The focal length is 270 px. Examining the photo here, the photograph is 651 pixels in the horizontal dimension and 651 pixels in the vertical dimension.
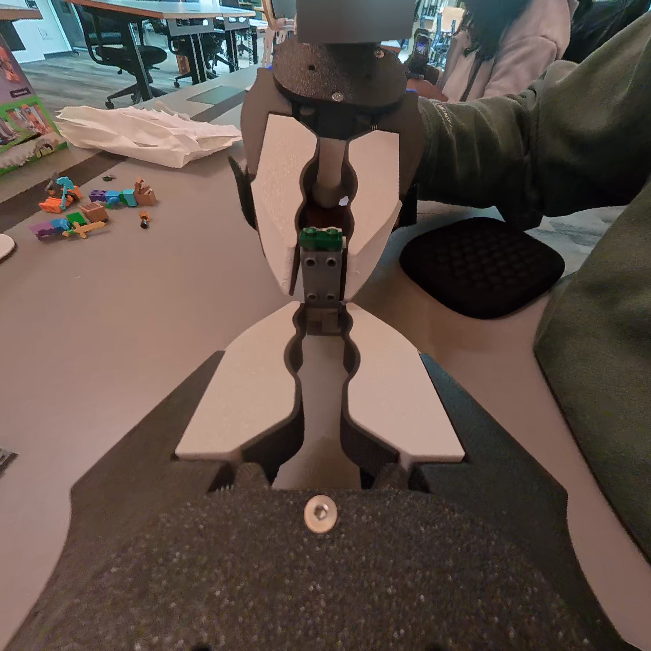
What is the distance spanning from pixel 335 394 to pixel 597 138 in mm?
315

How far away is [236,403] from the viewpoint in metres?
0.074

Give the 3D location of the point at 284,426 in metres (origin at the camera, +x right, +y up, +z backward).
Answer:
(-0.010, -0.025, -0.069)

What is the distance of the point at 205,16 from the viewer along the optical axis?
255.2 centimetres

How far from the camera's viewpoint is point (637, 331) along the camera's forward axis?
172 millimetres

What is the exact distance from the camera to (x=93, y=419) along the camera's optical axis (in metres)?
0.165

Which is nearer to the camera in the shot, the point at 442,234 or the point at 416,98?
the point at 416,98

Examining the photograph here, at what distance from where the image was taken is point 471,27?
79.9 centimetres

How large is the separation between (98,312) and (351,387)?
0.235 m

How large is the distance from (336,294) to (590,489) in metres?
0.196

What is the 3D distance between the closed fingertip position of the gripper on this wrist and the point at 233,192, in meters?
0.315

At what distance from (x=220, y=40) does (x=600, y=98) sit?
514.9cm

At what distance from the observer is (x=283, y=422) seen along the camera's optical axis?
2.73 inches

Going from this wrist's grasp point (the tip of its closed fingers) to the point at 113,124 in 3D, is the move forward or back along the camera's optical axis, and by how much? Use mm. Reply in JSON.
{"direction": "forward", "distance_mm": 271}

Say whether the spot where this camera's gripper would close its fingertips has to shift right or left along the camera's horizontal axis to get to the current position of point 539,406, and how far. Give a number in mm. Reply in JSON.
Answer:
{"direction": "right", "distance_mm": 158}

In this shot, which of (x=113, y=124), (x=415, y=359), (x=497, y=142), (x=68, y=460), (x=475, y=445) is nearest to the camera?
(x=475, y=445)

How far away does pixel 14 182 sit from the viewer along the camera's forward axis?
33.9 cm

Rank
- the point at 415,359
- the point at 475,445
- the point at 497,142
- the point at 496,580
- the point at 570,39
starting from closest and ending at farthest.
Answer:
the point at 496,580, the point at 475,445, the point at 415,359, the point at 497,142, the point at 570,39

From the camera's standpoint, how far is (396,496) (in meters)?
0.052

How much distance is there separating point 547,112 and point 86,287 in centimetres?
45.5

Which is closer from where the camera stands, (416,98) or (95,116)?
(416,98)

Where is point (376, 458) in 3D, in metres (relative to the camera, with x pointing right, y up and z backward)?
(0.013, -0.033, -0.068)

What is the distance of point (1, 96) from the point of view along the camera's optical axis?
0.342 m

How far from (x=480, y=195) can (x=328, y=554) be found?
0.353 meters

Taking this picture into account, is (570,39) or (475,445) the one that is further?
(570,39)

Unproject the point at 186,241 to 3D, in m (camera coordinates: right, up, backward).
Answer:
(-0.147, 0.089, -0.291)

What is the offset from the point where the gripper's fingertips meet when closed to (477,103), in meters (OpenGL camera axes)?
(0.148, 0.206, -0.121)
